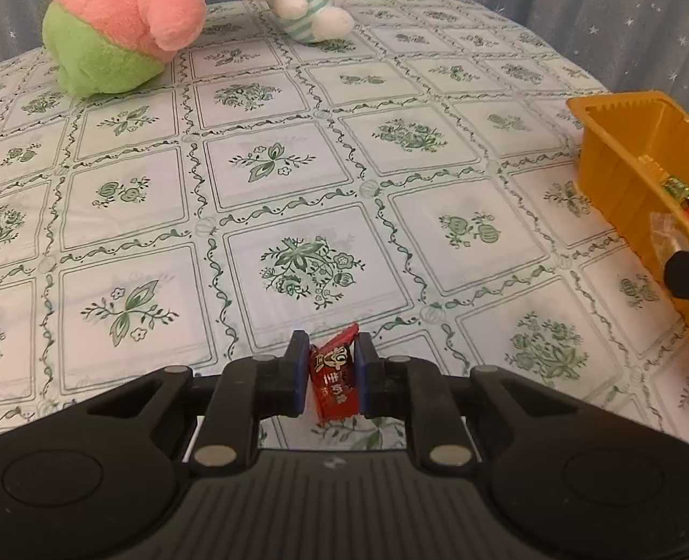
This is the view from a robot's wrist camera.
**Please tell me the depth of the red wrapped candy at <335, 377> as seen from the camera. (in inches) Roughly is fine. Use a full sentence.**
The red wrapped candy at <335, 377> sits 5in from the camera.

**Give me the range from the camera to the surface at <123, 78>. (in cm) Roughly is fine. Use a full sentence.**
The surface at <123, 78> appears at a camera distance of 26cm.

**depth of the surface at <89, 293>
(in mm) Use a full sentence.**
The estimated depth of the surface at <89, 293> from the camera is 187mm.

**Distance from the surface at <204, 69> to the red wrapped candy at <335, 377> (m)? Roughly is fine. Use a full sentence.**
The red wrapped candy at <335, 377> and the surface at <204, 69> are 0.32m apart.

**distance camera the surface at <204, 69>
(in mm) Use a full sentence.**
The surface at <204, 69> is at a depth of 319mm.

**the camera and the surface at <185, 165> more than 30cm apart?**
no

